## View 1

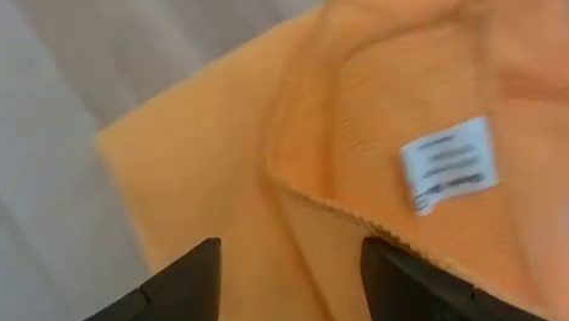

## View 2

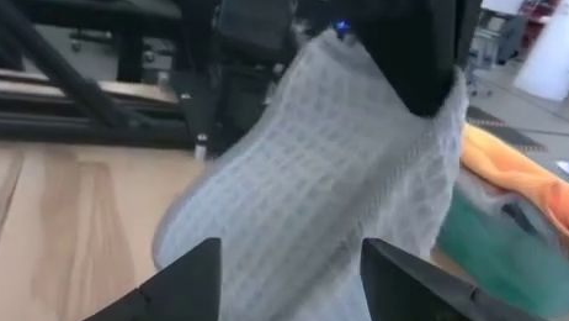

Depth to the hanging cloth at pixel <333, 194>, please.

About 0.133 m.

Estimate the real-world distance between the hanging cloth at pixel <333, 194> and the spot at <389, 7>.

About 0.058 m.

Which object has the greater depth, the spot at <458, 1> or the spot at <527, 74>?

The spot at <527, 74>.

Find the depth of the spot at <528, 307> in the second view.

About 0.331 m.

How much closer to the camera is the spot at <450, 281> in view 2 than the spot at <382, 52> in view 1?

0.055 m.

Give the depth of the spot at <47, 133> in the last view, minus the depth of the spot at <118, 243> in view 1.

0.233 m.

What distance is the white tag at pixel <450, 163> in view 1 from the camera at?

About 0.124 m.

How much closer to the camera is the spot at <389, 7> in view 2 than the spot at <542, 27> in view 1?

0.032 m.

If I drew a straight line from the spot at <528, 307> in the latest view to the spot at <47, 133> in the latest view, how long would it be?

About 0.453 m.

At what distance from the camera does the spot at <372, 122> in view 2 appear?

About 0.136 m.

